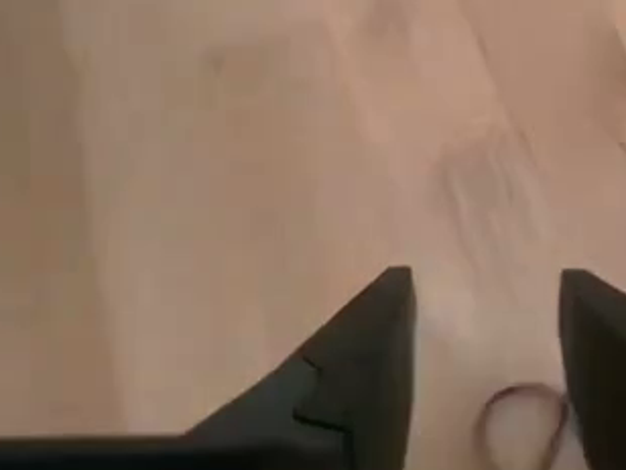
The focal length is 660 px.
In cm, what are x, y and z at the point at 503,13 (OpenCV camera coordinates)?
(7.0, -8.2, 23.1)

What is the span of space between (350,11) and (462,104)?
6.0cm

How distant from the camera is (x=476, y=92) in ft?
0.730

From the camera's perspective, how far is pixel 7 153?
25.7 centimetres

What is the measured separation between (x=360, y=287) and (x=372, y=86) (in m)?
0.074

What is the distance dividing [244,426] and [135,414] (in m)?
0.161

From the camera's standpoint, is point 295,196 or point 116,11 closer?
point 295,196

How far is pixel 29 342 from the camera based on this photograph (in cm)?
22.9

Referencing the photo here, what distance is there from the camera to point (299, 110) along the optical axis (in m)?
0.236

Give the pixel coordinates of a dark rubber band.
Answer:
(515,440)

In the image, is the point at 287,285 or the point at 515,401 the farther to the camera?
the point at 287,285

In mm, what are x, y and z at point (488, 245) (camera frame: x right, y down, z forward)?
(56, 3, 203)

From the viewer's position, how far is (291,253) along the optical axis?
218 millimetres

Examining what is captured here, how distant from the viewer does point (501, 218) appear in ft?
0.674

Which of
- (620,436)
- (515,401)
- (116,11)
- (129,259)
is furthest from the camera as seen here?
(116,11)

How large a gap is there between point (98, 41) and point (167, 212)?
8.2cm

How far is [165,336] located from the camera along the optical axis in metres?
0.219

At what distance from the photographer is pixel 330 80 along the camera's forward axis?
237mm
